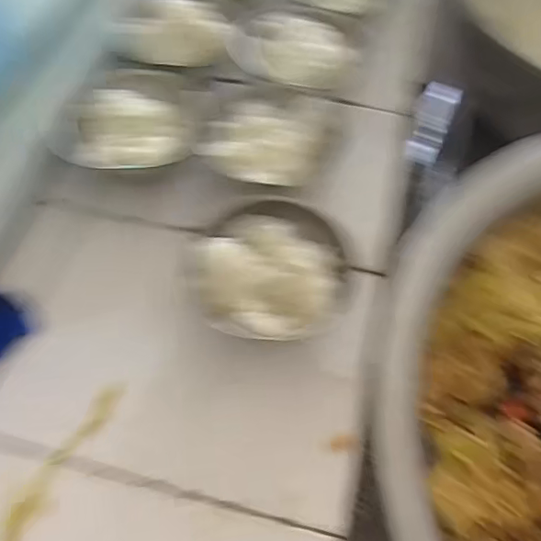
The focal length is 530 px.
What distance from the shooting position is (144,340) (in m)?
0.517

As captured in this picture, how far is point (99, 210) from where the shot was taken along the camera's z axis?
0.561 metres

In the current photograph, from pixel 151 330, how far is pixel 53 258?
126 mm

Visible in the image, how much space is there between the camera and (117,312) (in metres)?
0.542

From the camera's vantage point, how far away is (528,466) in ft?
1.716

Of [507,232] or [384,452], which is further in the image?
[507,232]

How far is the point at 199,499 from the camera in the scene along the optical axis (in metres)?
0.426

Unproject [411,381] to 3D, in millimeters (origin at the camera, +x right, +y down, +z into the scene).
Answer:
(135, 106, 501)

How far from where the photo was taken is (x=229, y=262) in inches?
18.46

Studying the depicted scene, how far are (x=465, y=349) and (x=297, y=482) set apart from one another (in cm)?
25.2

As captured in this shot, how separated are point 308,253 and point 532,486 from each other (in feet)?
1.062

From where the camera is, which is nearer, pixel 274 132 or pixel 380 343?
pixel 380 343

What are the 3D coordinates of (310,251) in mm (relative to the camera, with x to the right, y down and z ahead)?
(37, -18, 481)

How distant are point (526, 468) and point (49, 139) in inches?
23.00

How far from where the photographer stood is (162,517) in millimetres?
420

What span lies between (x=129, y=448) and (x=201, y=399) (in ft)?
0.234

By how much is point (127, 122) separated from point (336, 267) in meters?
0.285

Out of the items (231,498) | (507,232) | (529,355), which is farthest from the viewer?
(507,232)

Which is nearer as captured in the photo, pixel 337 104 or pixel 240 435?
pixel 240 435

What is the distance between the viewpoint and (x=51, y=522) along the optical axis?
0.412 metres

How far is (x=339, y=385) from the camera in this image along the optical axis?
1.507 ft

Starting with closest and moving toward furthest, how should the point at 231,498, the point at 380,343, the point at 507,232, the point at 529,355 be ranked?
the point at 231,498 → the point at 380,343 → the point at 529,355 → the point at 507,232

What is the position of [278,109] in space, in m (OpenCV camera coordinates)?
(0.009, -0.180, 0.590)
